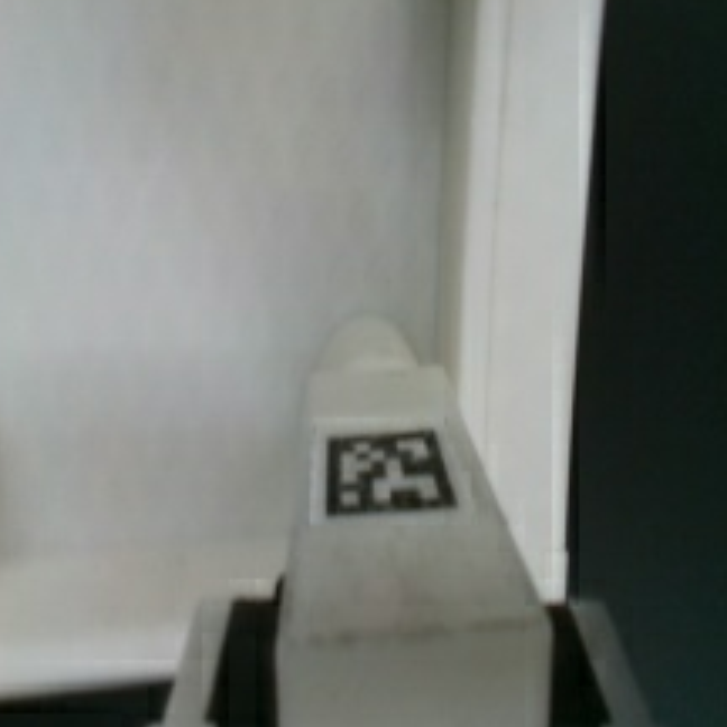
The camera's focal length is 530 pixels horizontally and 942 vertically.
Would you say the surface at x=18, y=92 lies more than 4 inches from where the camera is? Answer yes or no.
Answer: Yes
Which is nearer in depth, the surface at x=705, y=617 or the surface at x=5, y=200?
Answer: surface at x=5, y=200
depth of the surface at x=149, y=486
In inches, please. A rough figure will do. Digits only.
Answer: 6
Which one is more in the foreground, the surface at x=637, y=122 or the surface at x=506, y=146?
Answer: surface at x=506, y=146
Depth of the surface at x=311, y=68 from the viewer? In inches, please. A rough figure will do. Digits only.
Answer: 5
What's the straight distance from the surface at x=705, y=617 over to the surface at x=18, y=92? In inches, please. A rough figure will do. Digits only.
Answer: 8
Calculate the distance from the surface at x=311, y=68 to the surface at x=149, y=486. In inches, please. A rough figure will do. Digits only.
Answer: 3
